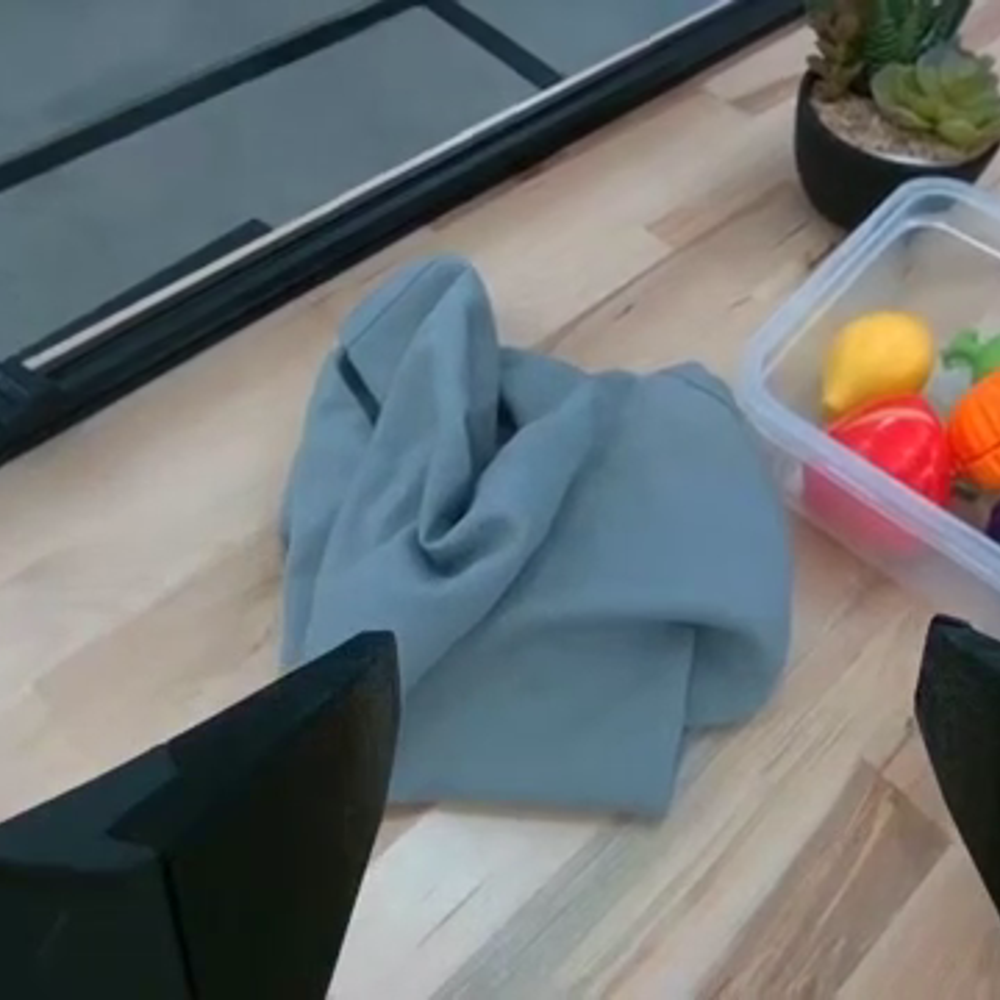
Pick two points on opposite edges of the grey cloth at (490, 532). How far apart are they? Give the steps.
Real size ≈ 18.3 cm
Endpoints: (284, 523), (787, 547)
Size in pixels = √((787 − 284)² + (547 − 523)²) = 504 px
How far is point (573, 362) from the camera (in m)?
0.415
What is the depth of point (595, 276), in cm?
44.5
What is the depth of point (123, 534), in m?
0.354
